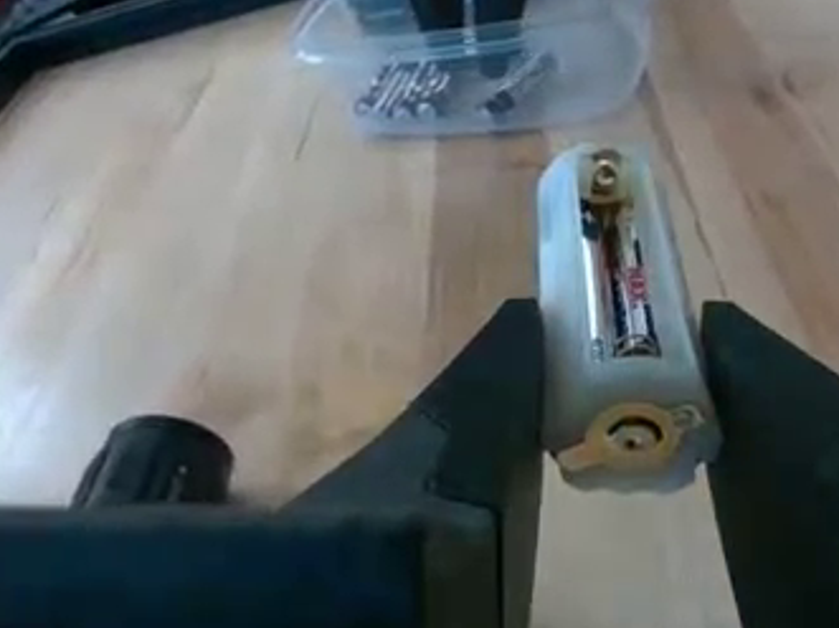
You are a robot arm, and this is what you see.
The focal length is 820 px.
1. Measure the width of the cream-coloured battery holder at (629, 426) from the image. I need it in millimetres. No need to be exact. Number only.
17
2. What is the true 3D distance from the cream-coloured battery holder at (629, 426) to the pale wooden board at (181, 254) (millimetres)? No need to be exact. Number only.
267
